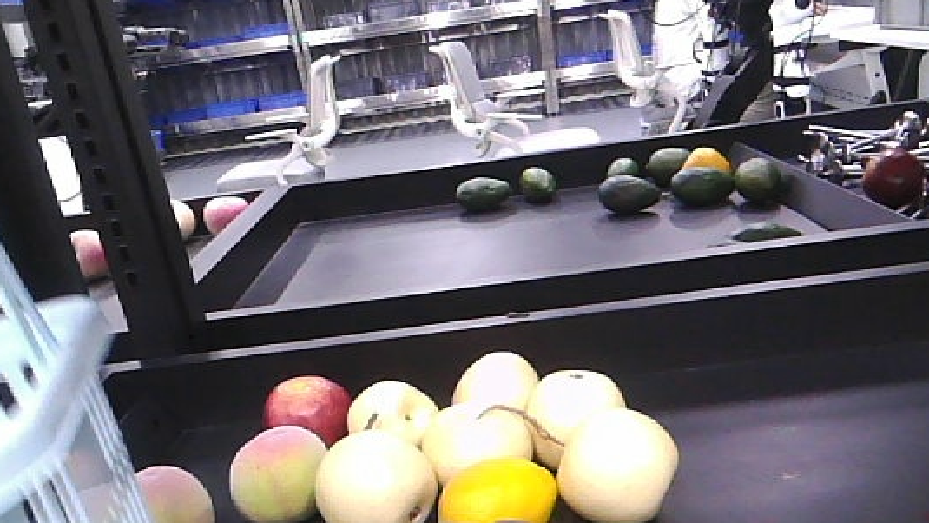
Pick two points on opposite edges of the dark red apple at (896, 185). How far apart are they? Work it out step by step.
True size ≈ 7.1 cm
Opposite edges: (882, 156), (905, 202)
Size in the image = sqrt((905 - 882)^2 + (202 - 156)^2) = 51 px
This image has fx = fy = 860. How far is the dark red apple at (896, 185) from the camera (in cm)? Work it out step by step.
Depth = focal length * true size / size in the image = 860 * 7.1 / 51 = 119.7 cm
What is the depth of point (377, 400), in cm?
69.0
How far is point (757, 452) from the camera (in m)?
0.663
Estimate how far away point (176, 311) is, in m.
0.860
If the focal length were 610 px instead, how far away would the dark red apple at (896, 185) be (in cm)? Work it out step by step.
Depth = focal length * true size / size in the image = 610 * 7.1 / 51 = 84.9 cm
